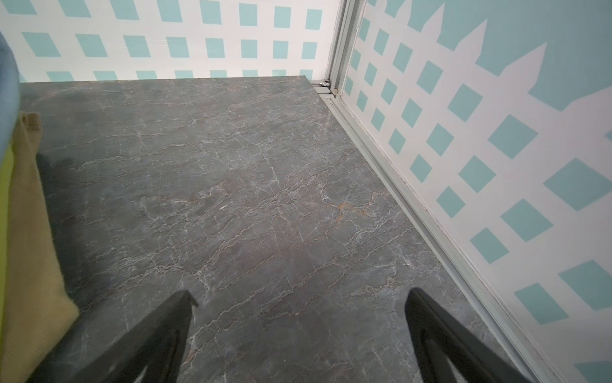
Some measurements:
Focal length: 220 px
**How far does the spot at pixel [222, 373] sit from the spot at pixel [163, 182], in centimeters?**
~17.8cm

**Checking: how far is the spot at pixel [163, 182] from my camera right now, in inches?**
~9.2in

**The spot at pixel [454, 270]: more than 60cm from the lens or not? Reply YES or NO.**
NO

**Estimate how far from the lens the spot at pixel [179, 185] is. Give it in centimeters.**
~23.4cm

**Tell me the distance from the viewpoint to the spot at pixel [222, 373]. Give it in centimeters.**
~14.8cm

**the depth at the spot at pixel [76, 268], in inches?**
~6.7in

